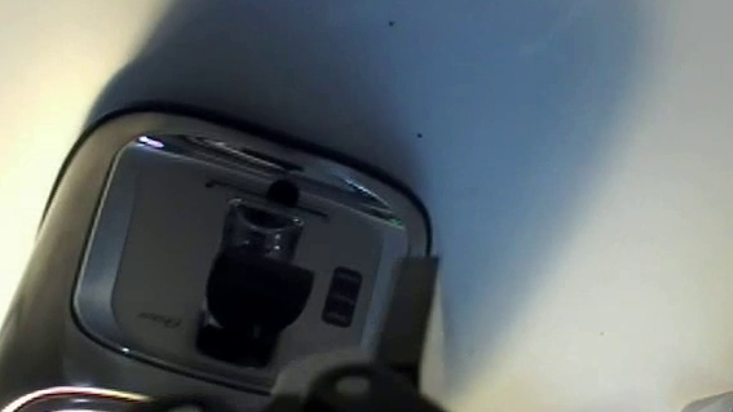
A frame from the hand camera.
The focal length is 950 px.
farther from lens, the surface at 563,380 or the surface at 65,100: surface at 563,380
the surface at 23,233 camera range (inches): 20
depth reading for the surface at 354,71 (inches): 18
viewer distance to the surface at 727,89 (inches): 18
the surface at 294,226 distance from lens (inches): 16
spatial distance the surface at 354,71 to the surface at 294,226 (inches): 4
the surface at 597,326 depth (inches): 22
